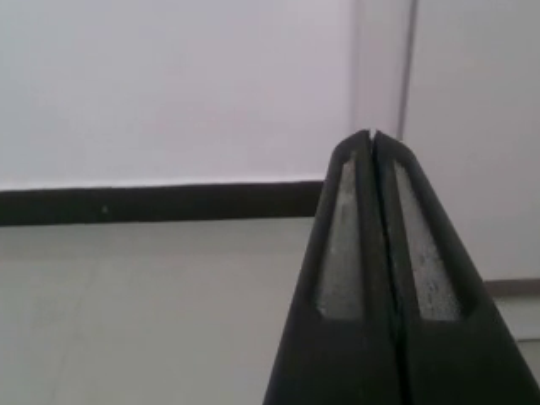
The surface at <165, 80> lies at a distance from the surface at <452, 173> of about 394mm.
The distance between the lens and the surface at <70, 261> is 801mm.
The Euclidean distance from the surface at <234, 195> to the surface at <83, 14> measures 309mm.
The camera sees the surface at <134, 210> at a depth of 822mm.
